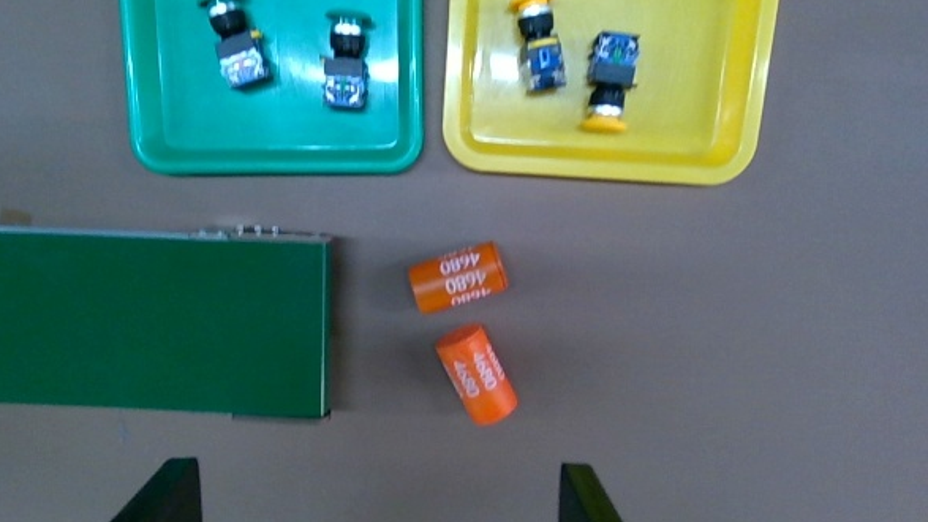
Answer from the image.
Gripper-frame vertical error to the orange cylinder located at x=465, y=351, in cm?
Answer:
down 6.7 cm
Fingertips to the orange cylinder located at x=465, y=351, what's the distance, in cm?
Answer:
37.4 cm
